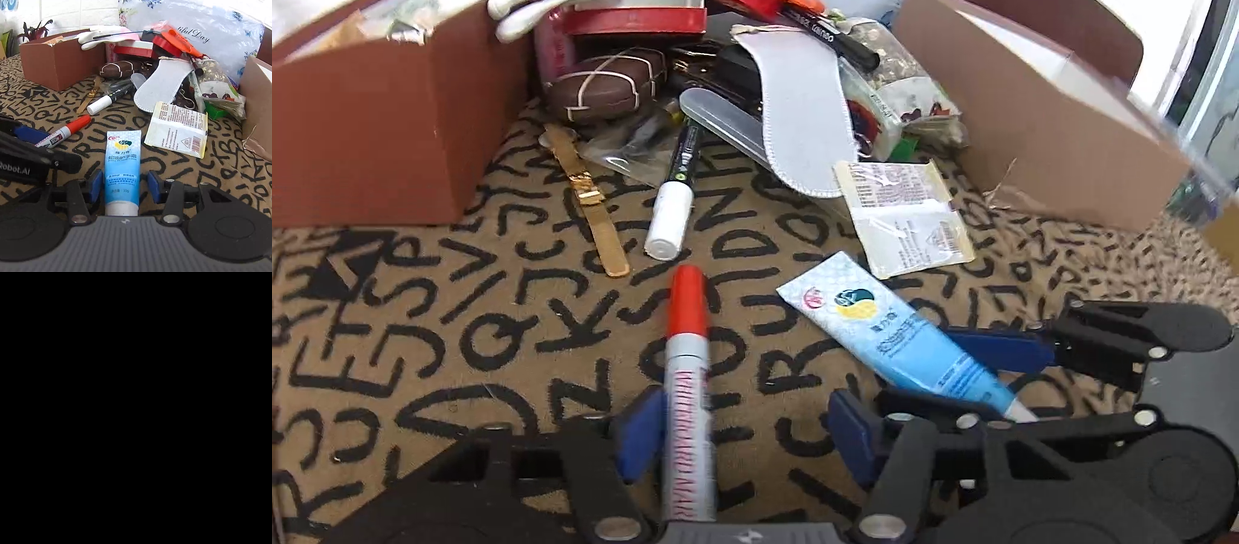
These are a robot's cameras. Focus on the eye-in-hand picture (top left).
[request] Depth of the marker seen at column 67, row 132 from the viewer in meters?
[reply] 0.195
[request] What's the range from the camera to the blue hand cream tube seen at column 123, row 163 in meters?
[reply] 0.136
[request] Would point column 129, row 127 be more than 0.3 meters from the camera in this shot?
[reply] No.
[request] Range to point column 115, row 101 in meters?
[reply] 0.272
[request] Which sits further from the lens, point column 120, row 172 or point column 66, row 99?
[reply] point column 66, row 99
